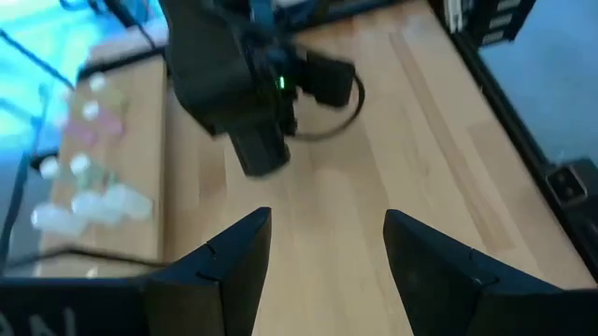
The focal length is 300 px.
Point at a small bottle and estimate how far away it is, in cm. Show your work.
Location: (52, 218)
Endpoints: (54, 230), (64, 208)
Size in the image = √((64 − 54)² + (230 − 208)²) = 24 px
True size ≈ 3.3 cm
Distance = focal length × true size / size in the image = 300 × 3.3 / 24 = 41.2 cm
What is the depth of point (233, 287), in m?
0.07
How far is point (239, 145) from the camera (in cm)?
32.6
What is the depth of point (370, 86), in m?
0.51
